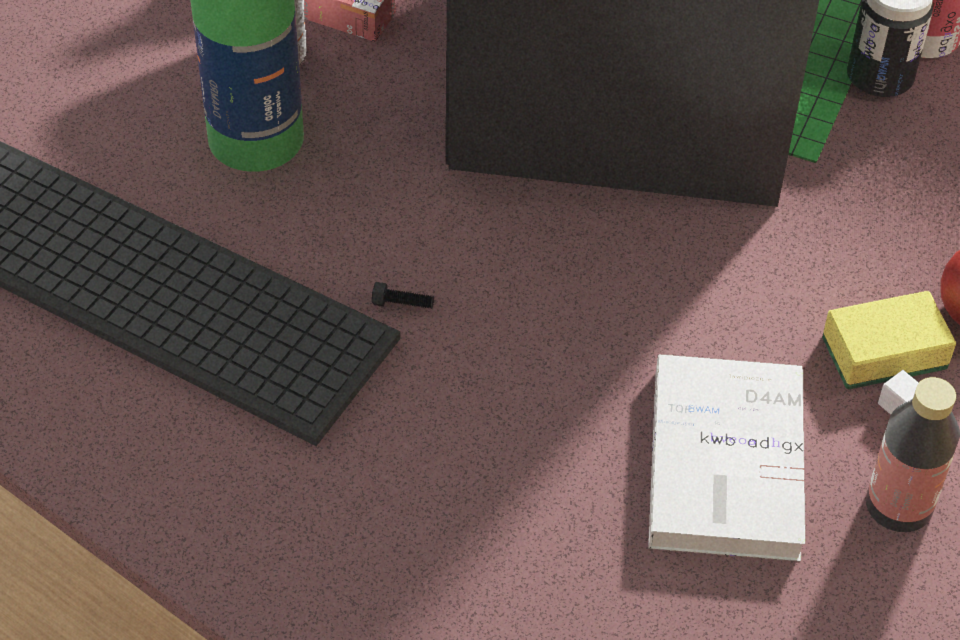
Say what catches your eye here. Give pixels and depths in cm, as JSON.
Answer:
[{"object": "sponge", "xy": [888, 339], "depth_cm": 166.9}, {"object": "bolt", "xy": [399, 297], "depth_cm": 171.8}]

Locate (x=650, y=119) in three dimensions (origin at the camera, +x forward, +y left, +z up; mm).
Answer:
(1741, -148, 174)

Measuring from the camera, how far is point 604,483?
1.616 m

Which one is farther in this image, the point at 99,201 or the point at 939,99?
the point at 939,99

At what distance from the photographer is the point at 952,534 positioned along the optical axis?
159.2cm

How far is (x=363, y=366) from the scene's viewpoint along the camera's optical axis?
1.668 m

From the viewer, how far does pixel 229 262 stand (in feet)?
5.683

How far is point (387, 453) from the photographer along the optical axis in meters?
1.631

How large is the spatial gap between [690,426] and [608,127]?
293mm

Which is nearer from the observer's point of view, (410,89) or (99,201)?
(99,201)

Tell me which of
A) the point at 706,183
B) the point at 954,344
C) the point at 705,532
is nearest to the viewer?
the point at 705,532

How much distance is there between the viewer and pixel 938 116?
6.177 ft

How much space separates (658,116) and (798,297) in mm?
198

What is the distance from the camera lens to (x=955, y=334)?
1.719 metres

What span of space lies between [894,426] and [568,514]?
265 millimetres

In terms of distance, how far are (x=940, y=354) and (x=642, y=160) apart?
31.3cm

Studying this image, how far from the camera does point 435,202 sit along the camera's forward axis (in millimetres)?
1803

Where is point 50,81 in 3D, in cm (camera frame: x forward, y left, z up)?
(189.0, 40.4, 22.4)
